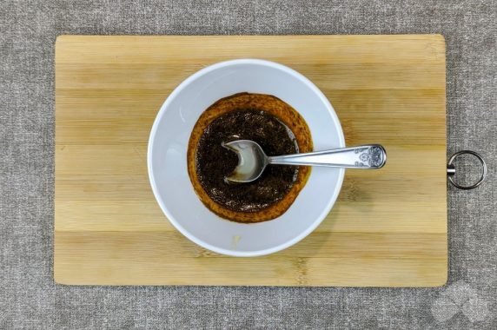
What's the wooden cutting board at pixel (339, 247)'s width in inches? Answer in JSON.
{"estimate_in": 7.4}

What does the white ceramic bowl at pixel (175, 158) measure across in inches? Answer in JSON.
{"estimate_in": 5.5}

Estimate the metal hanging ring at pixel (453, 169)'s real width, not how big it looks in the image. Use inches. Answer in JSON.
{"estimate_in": 1.2}

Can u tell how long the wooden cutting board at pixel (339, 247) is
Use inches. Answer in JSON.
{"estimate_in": 11.7}

